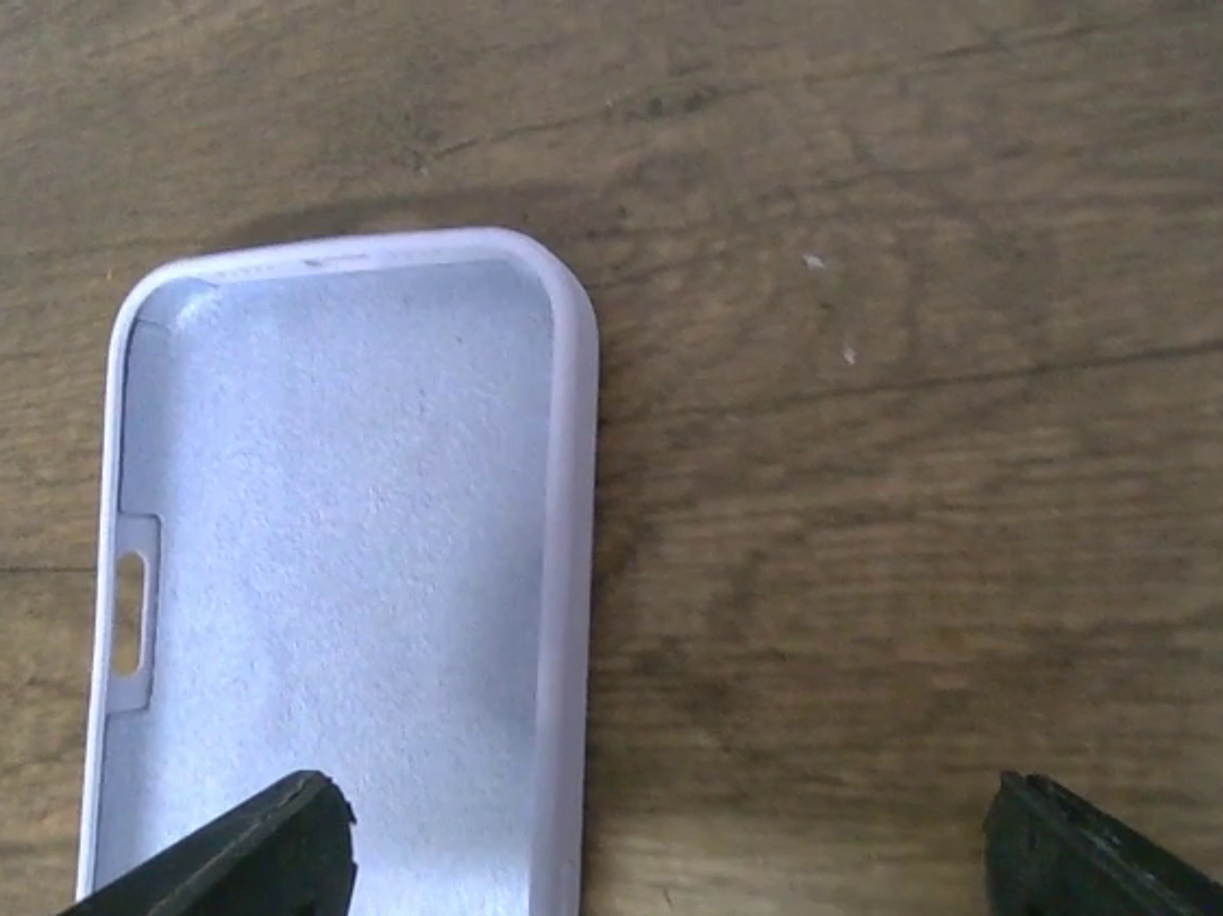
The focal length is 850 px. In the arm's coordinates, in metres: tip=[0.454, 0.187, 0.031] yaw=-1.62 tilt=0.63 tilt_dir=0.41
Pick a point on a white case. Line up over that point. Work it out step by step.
White case: at (351, 423)
Spot straight below the gripper: (703, 803)
Offset right in the picture ≈ -0.051 m
Offset up in the picture ≈ 0.052 m
Picture right, in the arm's axes = (cos(yaw), sin(yaw)) = (cos(-1.62), sin(-1.62)) = (-0.049, -0.999)
Picture up, in the arm's axes = (-sin(yaw), cos(yaw)) = (0.999, -0.049)
Move = offset right × picture right + offset up × picture up = -0.051 × (-0.049, -0.999) + 0.052 × (0.999, -0.049) = (0.054, 0.048) m
Goal = tip + move = (0.454, 0.187) + (0.054, 0.048) = (0.508, 0.235) m
Distance to move = √(0.054² + 0.048²) = 0.072 m
Lined up to begin with (within 0.02 m)? 0.072 ≥ 0.02, so no
